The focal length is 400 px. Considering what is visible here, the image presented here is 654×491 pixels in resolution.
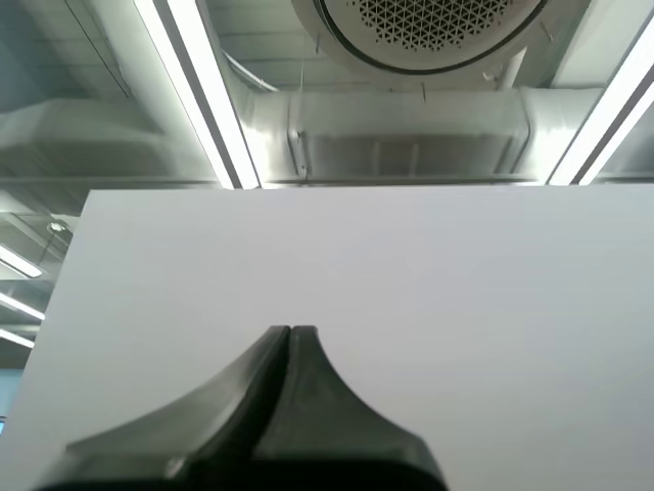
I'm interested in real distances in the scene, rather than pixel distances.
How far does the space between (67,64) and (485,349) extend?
2.15 metres

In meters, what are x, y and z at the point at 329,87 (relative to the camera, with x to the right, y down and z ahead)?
(-0.023, -0.786, 1.989)

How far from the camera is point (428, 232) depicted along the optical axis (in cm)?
58.6

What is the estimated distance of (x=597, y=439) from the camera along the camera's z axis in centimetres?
45.9

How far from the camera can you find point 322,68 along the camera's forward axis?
1887 mm

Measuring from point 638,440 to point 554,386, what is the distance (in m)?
0.10

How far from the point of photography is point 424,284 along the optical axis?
55.5 cm

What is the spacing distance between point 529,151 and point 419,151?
49.3cm

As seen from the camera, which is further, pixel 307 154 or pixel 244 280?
pixel 307 154

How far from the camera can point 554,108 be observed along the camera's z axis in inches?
67.20

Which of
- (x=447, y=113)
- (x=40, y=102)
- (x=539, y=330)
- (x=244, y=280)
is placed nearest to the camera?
(x=539, y=330)

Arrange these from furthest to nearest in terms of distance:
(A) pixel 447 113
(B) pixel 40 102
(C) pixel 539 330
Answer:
(B) pixel 40 102
(A) pixel 447 113
(C) pixel 539 330

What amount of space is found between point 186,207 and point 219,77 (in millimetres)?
862

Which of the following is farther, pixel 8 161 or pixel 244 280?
pixel 8 161

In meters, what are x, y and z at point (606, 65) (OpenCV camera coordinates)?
(1.100, -0.721, 1.590)

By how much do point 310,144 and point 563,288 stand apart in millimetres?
1453

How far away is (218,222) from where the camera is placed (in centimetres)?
63.1

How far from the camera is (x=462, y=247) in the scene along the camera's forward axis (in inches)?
22.53

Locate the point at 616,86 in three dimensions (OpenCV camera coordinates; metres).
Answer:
(0.920, -0.514, 1.281)

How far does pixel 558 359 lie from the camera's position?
498 millimetres

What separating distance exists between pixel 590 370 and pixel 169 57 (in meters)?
1.36

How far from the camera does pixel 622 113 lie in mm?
1335

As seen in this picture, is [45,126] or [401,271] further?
[45,126]
